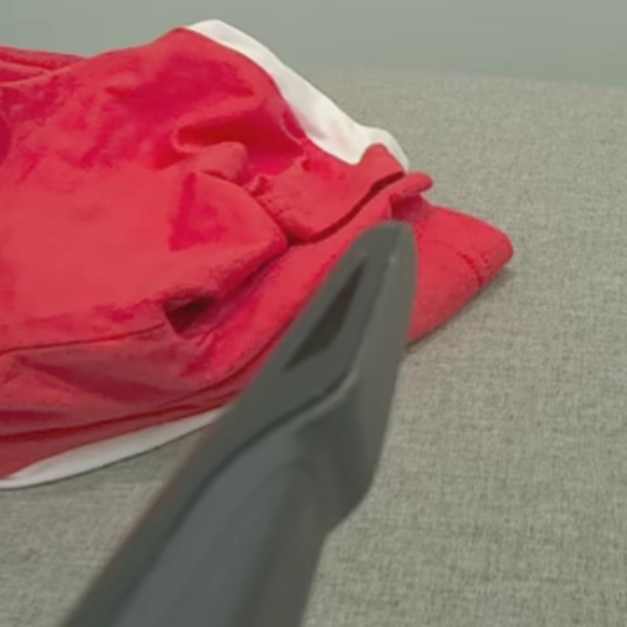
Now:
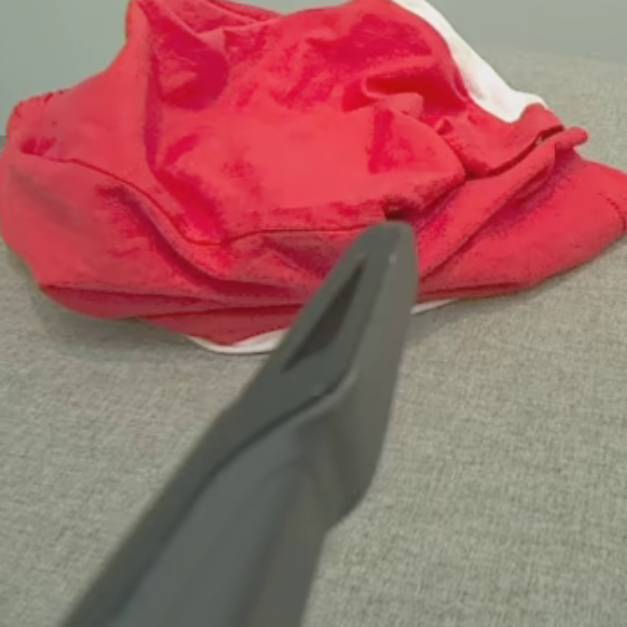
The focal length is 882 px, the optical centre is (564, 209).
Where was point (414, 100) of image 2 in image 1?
[233, 151]
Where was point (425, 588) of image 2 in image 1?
out of view
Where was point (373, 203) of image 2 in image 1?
[149, 303]
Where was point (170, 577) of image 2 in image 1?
on the gripper
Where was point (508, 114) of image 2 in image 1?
[351, 155]
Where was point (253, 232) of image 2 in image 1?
[4, 350]
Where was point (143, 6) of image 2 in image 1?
out of view
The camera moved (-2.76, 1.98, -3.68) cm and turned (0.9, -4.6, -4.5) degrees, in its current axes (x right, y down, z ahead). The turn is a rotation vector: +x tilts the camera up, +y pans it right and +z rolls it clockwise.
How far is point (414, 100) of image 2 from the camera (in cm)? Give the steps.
Same point in image 1: (233, 151)
Lens distortion: small
Without the rotation = (233, 151) rotated by (-0.9, 4.6, 4.5) degrees = (317, 144)
Parallax in x = 317 - 414 = -97 px
Pixels from centre = 317 - 564 = -247 px
Depth = (focal length × move right - pixels from centre × move ahead) / parallax = (882 × (-2.76) - (-247) × (-3.68)) / (-97) = (-2434.32 - 908.96) / (-97) = -3343.28 / (-97) = 34.5 cm
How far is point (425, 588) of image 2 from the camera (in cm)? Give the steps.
Same point in image 1: out of view, so can't triangulate
Estimated depth ≈ 20.9 cm
